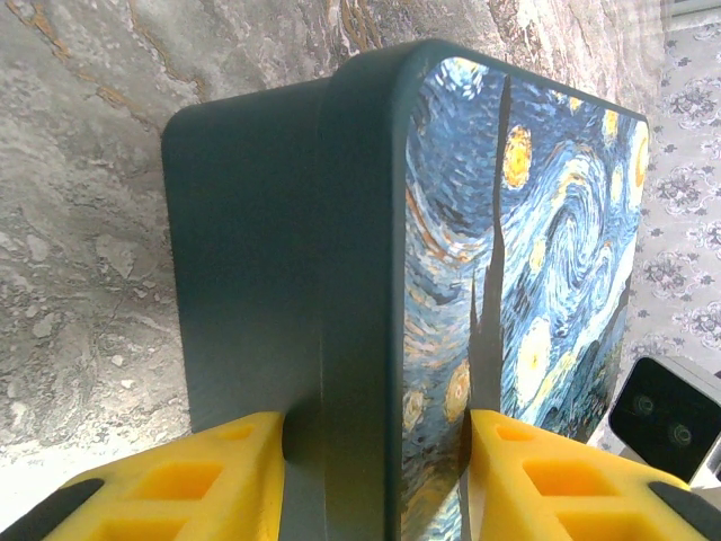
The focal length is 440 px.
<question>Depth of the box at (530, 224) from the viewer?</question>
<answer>Close to 9.7 centimeters.</answer>
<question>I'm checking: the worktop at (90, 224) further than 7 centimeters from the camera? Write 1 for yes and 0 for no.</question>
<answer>1</answer>
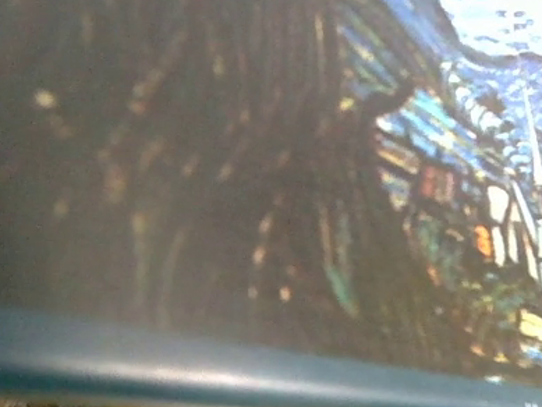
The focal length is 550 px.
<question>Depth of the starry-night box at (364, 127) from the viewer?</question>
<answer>Close to 5.6 centimeters.</answer>
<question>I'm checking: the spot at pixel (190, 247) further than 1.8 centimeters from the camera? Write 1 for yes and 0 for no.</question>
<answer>1</answer>
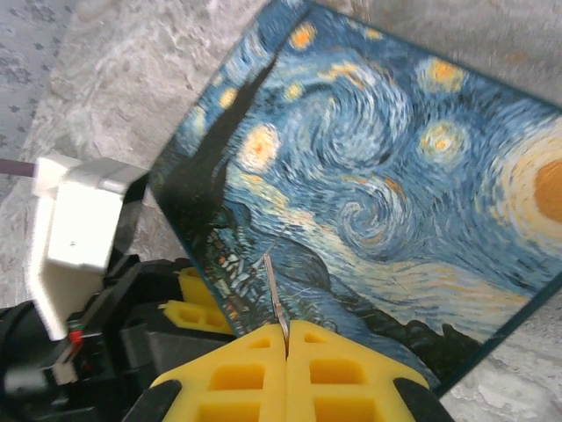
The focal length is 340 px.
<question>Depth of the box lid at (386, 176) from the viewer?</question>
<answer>Close to 11.8 centimeters.</answer>
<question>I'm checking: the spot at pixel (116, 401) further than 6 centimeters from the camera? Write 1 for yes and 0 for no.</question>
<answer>1</answer>
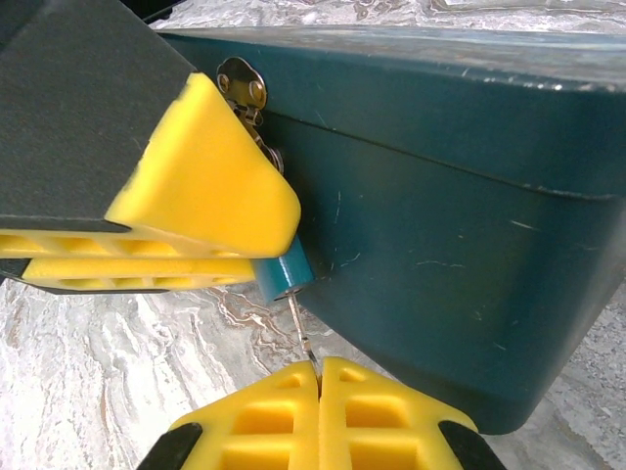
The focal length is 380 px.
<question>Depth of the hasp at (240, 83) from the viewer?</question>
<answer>Close to 9.6 centimeters.</answer>
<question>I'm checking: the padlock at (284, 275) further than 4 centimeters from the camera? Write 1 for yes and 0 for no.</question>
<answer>1</answer>
